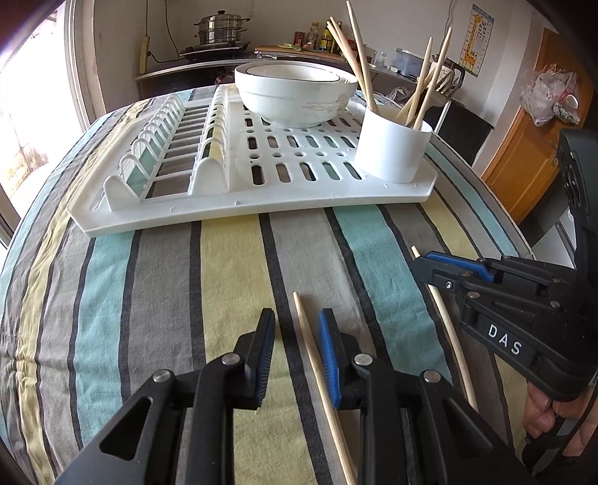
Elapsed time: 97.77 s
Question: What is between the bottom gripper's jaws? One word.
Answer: Chopstick

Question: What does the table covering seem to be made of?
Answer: It seems to be made of woven fabric.

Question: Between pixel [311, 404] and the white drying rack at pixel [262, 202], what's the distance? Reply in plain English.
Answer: About 136 millimetres.

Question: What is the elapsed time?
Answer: The elapsed time is 97.77 s.

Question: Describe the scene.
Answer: A table with a striped cloth holds a white dish rack, with white bowls and a cup of wooden sticks on it. Black gripper jaws reach in from the bottom, and another black gripper labelled DAS is held by a hand on the right. Behind the table are a counter with a metal pot and a wooden door.

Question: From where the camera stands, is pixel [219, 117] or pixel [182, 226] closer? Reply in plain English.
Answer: Pixel [182, 226] sits closer.

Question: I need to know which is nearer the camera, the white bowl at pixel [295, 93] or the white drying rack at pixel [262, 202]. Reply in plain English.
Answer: That's the white drying rack.

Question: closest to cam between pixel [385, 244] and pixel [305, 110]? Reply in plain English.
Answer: pixel [385, 244]

